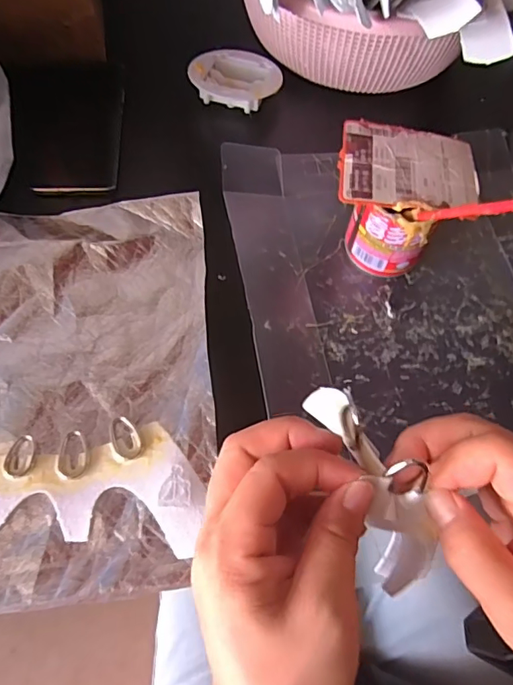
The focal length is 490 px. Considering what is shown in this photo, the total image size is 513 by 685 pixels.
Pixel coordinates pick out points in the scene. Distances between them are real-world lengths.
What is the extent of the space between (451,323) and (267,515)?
0.864 feet

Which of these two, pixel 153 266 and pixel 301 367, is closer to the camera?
pixel 301 367

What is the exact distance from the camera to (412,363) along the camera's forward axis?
14.66 inches

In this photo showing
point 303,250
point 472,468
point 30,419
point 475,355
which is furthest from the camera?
point 303,250

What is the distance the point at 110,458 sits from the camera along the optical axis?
33.0cm

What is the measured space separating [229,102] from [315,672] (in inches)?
17.99

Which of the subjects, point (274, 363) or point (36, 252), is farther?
point (36, 252)

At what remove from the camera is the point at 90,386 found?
35.5cm

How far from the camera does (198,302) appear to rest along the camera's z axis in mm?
387

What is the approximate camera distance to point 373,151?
36.7 cm

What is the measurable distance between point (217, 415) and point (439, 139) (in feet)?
0.88

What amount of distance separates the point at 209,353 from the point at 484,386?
206mm

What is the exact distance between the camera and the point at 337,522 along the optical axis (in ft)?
0.64

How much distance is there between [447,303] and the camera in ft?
1.30

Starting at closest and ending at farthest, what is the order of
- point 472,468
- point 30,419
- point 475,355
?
point 472,468 < point 30,419 < point 475,355

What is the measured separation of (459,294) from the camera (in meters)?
0.40

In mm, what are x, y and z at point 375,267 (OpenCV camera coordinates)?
(95, -60, 395)

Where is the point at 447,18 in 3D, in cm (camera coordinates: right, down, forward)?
(14.2, -24.0, 36.8)

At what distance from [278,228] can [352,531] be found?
0.919ft

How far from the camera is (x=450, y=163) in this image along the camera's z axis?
36.7cm

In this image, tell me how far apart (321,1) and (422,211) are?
0.18 meters

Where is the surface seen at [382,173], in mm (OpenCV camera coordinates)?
(91, -122, 359)

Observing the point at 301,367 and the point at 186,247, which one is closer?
the point at 301,367
